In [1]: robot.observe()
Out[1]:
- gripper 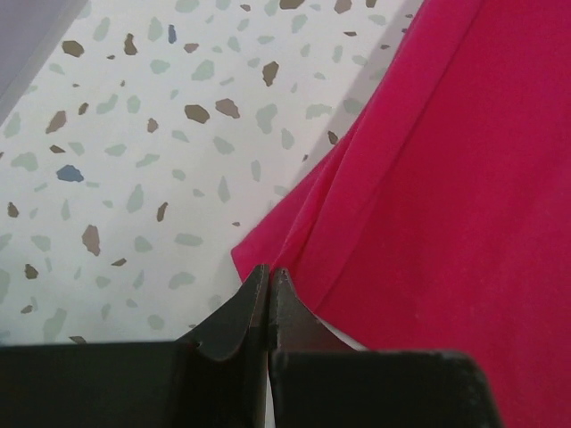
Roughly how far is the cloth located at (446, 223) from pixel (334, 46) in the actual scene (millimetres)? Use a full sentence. Going straight from the cloth located at (446, 223) to pixel (334, 46) covers 147 millimeters.
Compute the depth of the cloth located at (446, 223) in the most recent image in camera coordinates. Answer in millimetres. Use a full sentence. The distance from the camera to the cloth located at (446, 223) in the most recent image comes out to 214 millimeters.
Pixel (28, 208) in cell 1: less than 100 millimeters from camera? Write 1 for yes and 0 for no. 0
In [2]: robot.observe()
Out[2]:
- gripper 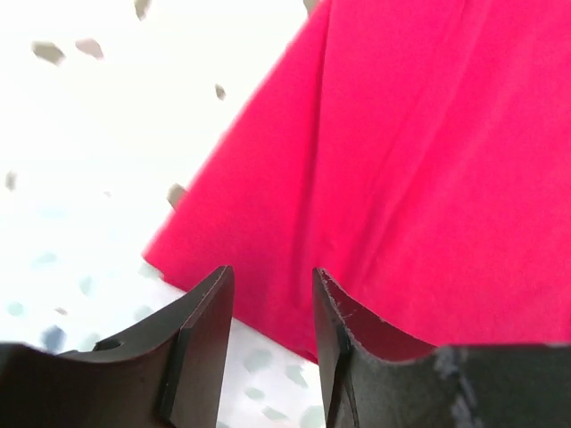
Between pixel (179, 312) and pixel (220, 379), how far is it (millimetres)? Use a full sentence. The distance of pixel (220, 379) from pixel (179, 312) is about 40 millimeters.
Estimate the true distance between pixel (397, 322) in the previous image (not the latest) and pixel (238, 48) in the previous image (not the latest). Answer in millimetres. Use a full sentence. The distance of pixel (397, 322) in the previous image (not the latest) from pixel (238, 48) in the previous image (not the latest) is about 219 millimeters.
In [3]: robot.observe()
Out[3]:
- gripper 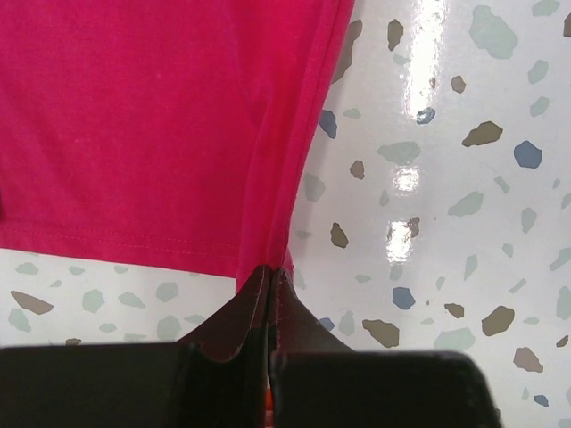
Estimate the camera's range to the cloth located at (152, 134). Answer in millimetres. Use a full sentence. The estimated depth of the cloth located at (152, 134) from the camera is 183 millimeters.
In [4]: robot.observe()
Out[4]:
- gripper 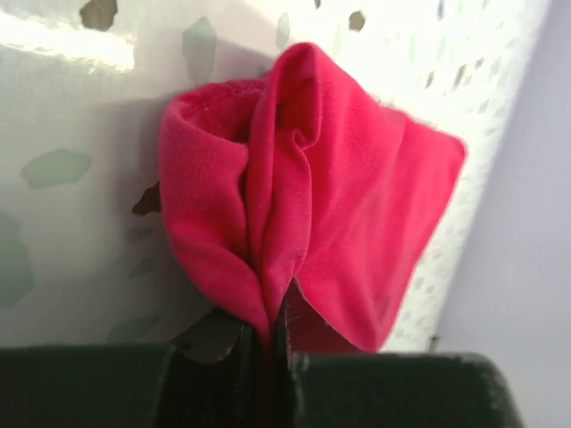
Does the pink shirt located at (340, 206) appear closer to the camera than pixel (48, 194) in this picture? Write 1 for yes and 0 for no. 0
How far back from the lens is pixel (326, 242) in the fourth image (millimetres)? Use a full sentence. The range from the camera to pixel (326, 242) in the fourth image is 158 millimeters.
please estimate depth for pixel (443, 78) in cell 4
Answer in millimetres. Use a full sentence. Pixel (443, 78) in cell 4 appears at a camera distance of 264 millimeters.
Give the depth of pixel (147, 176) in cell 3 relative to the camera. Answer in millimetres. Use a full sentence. Measured from the camera, pixel (147, 176) in cell 3 is 189 millimeters away.
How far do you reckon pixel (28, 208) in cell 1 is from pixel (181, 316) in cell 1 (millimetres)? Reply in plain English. Straight-line distance, pixel (28, 208) in cell 1 to pixel (181, 316) in cell 1: 141 millimeters.
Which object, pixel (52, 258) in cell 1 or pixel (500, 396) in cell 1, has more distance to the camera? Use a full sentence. Comparing pixel (500, 396) in cell 1 and pixel (52, 258) in cell 1, the more distant object is pixel (52, 258) in cell 1.
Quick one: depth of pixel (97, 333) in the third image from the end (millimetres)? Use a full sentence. The picture puts pixel (97, 333) in the third image from the end at a depth of 200 millimeters.
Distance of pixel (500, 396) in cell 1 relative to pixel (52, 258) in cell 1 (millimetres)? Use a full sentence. A string stretched from pixel (52, 258) in cell 1 to pixel (500, 396) in cell 1 would measure 302 millimeters.
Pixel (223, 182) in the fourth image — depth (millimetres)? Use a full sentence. Pixel (223, 182) in the fourth image sits 93 millimeters from the camera.
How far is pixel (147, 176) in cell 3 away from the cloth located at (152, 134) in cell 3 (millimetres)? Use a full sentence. Pixel (147, 176) in cell 3 and the cloth located at (152, 134) in cell 3 are 23 millimeters apart.
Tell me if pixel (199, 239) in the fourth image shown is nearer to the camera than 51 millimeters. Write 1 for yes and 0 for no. 0
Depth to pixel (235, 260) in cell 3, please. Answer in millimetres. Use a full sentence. The range from the camera to pixel (235, 260) in cell 3 is 199 millimeters.
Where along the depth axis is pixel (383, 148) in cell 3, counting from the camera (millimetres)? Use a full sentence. From where the picture was taken, pixel (383, 148) in cell 3 is about 180 millimeters away.
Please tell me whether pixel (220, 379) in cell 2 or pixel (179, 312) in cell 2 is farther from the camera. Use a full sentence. Between pixel (220, 379) in cell 2 and pixel (179, 312) in cell 2, the more distant from the lens is pixel (220, 379) in cell 2.
